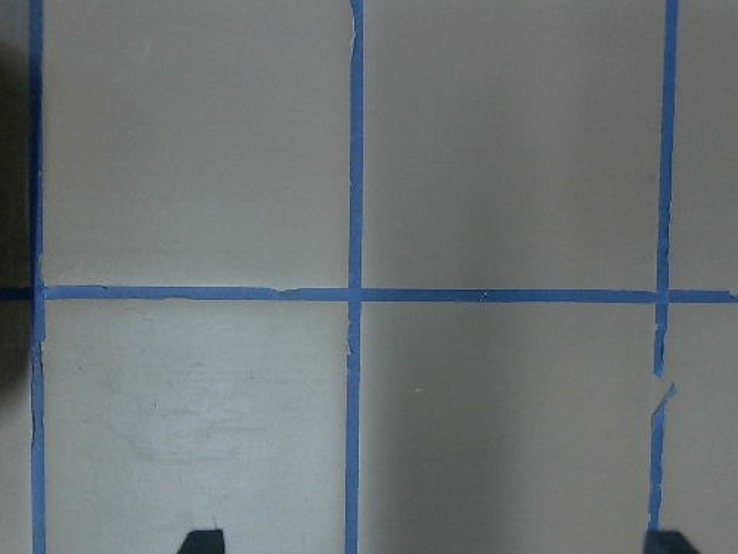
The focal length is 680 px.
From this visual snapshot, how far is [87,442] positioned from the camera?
0.521m

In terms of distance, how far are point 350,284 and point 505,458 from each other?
0.182m

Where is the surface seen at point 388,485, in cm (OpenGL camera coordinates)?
(1.5, -16.2, -52.8)

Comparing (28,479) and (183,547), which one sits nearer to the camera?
(183,547)

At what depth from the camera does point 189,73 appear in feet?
1.714

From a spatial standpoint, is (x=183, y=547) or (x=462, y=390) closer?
(x=183, y=547)

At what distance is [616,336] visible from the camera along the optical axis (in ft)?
1.747

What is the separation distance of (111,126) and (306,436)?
0.910 feet

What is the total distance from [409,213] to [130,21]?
0.831 ft

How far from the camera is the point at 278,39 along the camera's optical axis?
524 millimetres

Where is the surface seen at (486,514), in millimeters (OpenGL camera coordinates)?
(92, -187, -530)

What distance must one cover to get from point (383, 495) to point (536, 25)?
381mm

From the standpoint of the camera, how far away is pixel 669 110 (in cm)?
53.3

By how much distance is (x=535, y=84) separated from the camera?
53.0 centimetres

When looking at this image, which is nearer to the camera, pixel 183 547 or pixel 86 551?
pixel 183 547

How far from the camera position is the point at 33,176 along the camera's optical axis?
519mm

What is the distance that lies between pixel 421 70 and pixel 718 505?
0.415 m

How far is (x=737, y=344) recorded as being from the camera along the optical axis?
1.758ft

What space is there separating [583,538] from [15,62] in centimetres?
56.8

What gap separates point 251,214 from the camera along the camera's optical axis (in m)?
0.524

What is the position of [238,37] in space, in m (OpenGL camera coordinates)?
(-0.098, 0.180, -0.523)
